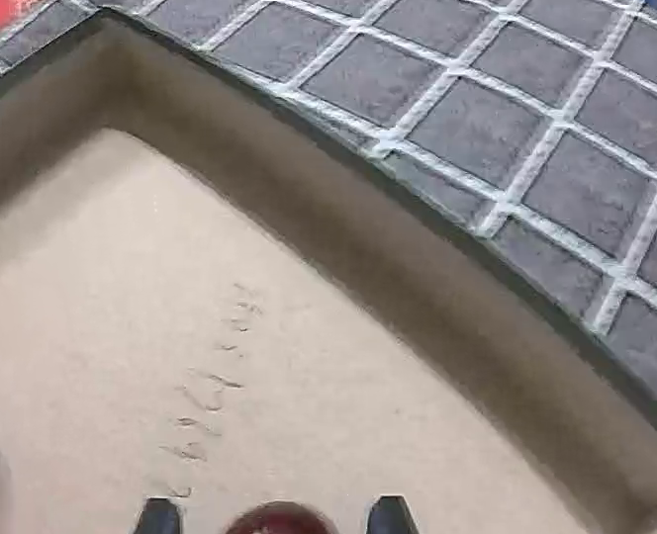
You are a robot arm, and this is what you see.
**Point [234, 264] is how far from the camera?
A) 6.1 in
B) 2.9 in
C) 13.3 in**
A

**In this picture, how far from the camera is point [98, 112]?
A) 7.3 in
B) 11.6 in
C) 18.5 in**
A

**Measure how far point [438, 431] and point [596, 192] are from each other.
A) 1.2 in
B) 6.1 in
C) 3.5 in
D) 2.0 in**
C

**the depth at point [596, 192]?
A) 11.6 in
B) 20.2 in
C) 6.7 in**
C

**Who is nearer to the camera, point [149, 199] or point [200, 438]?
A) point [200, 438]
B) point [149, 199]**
A

